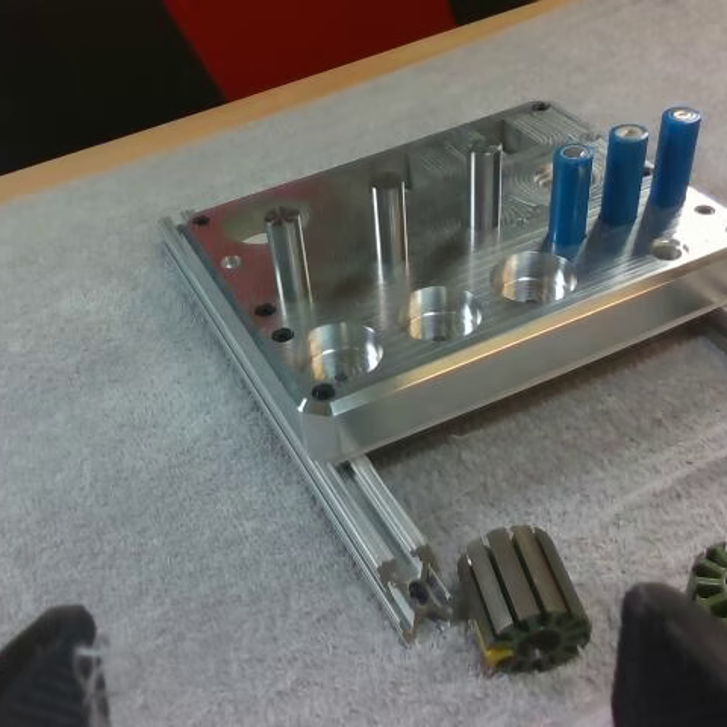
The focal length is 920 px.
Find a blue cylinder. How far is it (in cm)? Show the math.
Pixel: (680, 121)
Edge pixels: (665, 208), (683, 108)
Apparent size = sqrt((683 - 665)**2 + (208 - 108)**2) = 102 px
True size ~ 5.2 cm
Depth = focal length * true size / apparent size = 920 * 5.2 / 102 = 46.9 cm
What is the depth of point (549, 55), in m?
0.750
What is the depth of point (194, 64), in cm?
104.6
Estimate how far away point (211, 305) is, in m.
0.496
